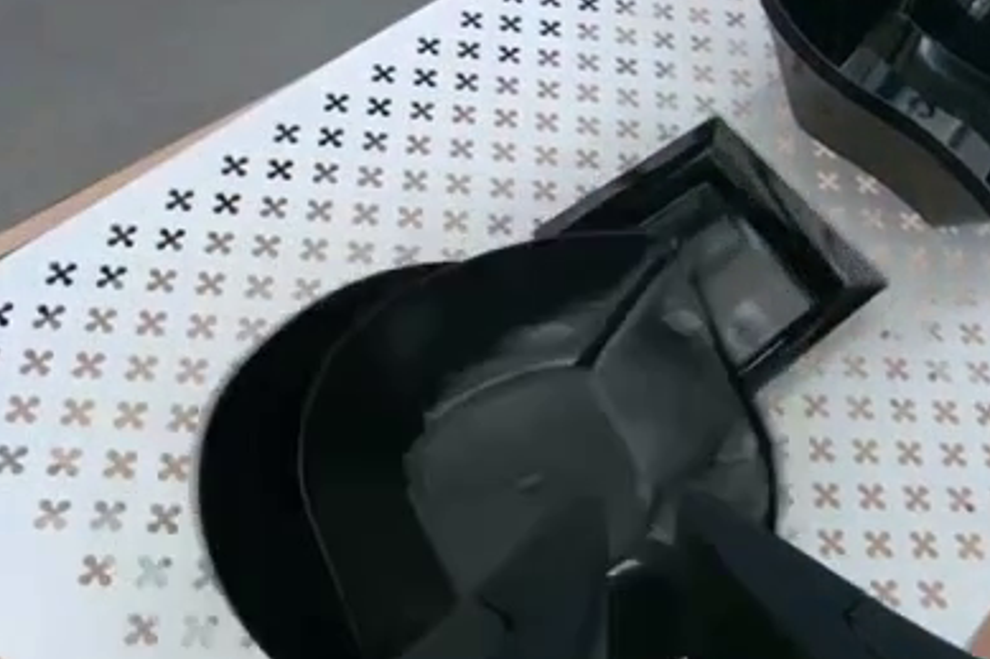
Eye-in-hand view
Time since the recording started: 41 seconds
For alignment with the point @ (731, 245), is a rightward move of the end effector required?
=> yep
How far away does the point @ (731, 245) sit from the point where this was shot, in m? Roughly is fine.
=> 0.21 m
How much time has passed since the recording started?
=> 41 seconds
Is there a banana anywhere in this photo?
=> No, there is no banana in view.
i need the depth for the point @ (489, 474)
Use m. Roughly is fine.
=> 0.16 m
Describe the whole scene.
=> Glossy black dish-like items, one rounded and one with square corners, sit on a white surface patterned with small dark and brownish crosses. Another dark container is partly visible at the upper right, and the dark fingers of a gripper reach in from the bottom. A plain grey area shows in the upper left corner.
